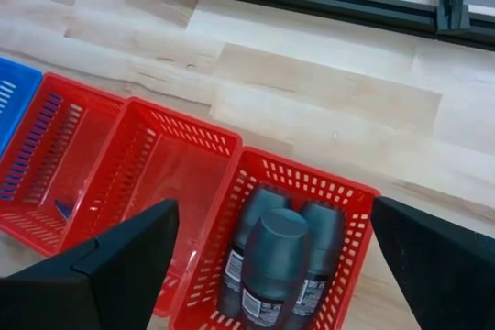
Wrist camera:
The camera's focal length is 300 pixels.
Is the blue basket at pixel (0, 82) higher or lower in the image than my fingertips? higher
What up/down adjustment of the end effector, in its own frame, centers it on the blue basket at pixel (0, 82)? up by 25 mm
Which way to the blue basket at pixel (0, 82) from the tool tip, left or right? left
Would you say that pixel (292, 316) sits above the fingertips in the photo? no
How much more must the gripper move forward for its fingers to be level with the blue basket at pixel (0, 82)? 255 mm
